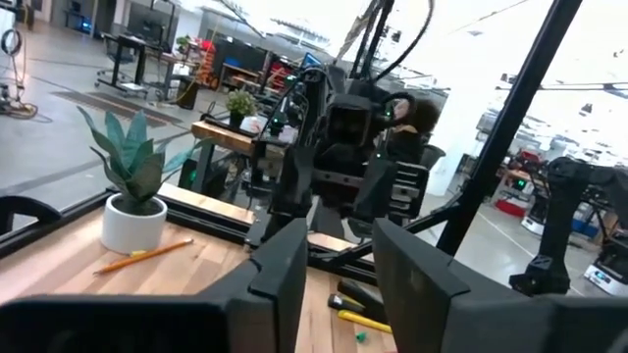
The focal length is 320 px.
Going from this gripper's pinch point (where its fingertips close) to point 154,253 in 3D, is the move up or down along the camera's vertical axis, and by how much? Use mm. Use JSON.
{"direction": "down", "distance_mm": 118}

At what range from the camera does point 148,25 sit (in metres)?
4.833

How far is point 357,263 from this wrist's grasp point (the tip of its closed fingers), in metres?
0.686

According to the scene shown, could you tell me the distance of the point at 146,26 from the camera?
483.9 centimetres

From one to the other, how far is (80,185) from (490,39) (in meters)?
5.036

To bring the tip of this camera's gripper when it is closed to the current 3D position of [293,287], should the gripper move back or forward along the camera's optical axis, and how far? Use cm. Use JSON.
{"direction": "back", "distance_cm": 3.5}

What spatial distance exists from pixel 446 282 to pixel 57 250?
2.113ft

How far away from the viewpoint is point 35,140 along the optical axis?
9.291 ft

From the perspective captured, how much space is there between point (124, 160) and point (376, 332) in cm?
54.1

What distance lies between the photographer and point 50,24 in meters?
5.079

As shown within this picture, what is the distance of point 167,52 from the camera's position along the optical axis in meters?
4.909

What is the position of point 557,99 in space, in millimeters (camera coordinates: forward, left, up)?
(4426, -3407, 1122)

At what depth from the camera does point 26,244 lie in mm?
501

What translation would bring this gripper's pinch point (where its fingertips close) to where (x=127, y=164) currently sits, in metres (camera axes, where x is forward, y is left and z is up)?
(0.425, 0.330, 0.044)

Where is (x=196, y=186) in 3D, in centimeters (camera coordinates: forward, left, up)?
(200.4, 75.4, -4.9)

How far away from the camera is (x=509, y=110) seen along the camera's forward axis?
62.3cm

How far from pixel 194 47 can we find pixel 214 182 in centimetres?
355.9

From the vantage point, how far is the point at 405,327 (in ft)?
0.260

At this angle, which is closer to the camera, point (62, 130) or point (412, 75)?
point (62, 130)

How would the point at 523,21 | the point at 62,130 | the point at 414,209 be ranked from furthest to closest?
1. the point at 523,21
2. the point at 62,130
3. the point at 414,209

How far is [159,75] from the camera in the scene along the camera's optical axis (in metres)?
5.164

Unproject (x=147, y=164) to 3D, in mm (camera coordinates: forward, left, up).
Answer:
(533, 284, 25)

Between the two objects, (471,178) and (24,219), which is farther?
(471,178)

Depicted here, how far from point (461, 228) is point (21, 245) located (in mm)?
805

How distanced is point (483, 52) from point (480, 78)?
0.359 metres

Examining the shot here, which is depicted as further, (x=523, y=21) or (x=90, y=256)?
(x=523, y=21)

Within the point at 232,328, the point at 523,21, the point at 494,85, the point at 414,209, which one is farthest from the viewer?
the point at 494,85
